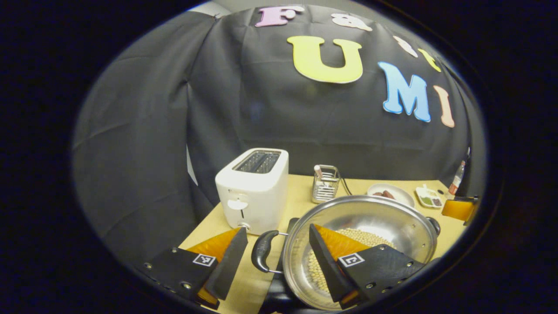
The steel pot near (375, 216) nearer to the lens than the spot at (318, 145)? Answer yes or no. Yes.
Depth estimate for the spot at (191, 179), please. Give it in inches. 24.9
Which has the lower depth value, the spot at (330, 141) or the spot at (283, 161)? spot at (283, 161)
